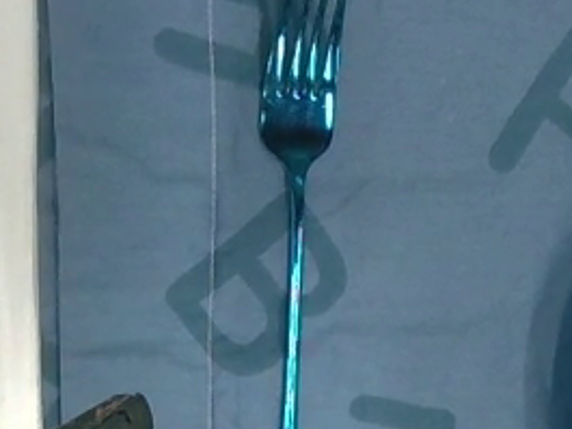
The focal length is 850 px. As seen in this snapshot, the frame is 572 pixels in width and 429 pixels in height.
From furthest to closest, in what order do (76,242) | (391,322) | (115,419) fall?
(391,322)
(76,242)
(115,419)

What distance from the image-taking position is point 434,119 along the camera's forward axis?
11.16 inches

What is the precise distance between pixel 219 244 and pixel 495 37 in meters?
0.115

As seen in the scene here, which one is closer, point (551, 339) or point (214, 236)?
point (214, 236)

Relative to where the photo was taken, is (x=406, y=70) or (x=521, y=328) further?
(x=521, y=328)

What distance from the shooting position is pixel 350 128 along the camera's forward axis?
278 millimetres

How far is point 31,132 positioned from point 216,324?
81 mm

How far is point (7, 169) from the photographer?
0.258 meters

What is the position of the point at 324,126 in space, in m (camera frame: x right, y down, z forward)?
(0.013, -0.028, 0.274)

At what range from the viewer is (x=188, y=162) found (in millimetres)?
268

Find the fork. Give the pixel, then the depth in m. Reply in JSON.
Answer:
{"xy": [292, 350], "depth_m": 0.282}

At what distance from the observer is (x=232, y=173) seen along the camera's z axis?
0.271 metres

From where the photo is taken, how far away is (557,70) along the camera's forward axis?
0.291 m

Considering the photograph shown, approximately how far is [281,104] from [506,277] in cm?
10.1

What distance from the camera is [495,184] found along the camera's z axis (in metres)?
0.291

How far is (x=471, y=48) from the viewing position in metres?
0.283

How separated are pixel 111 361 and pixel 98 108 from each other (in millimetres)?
78

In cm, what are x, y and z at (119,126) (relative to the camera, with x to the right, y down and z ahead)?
(-4.9, -2.6, 26.2)
